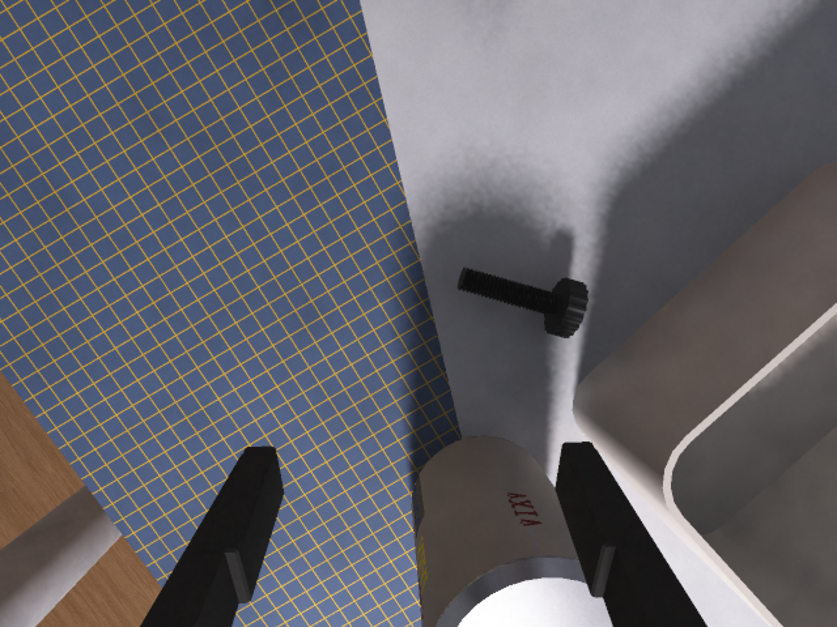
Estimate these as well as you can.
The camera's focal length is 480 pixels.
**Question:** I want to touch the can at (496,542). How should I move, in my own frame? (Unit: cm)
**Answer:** 2.6 cm right; 5.6 cm down; 2.2 cm forward

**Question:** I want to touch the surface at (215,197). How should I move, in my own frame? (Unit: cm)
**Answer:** 9.9 cm left; 3.2 cm up; 14.8 cm forward

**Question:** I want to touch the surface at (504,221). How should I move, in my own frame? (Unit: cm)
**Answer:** 4.4 cm right; 1.9 cm up; 15.0 cm forward

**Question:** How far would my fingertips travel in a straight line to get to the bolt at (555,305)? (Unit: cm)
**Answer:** Approximately 13.7 cm

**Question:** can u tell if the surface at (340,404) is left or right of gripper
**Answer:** Left

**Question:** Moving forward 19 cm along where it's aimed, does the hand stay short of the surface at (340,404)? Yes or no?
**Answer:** No

